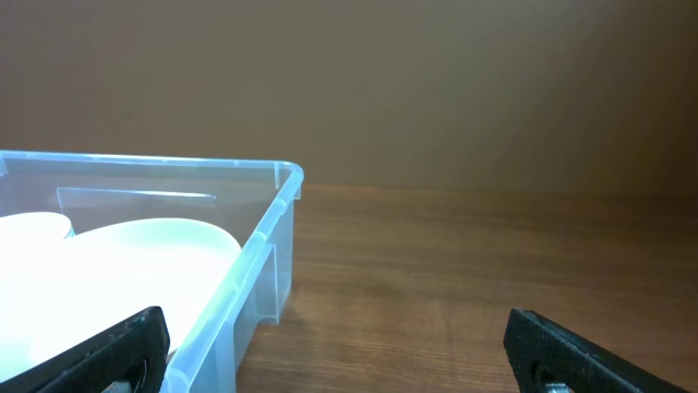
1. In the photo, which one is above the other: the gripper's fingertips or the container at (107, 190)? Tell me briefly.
In the photo, the container at (107, 190) is above the gripper's fingertips.
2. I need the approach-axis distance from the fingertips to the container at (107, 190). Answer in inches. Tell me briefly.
11.0 inches forward.
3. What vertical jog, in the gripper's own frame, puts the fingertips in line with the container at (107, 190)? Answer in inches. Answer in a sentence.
It's 3.3 inches down.
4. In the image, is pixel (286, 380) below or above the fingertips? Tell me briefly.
Pixel (286, 380) appears below the fingertips in the image.
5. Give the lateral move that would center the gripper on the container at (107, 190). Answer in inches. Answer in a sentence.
My estimate is 10.4 inches left.
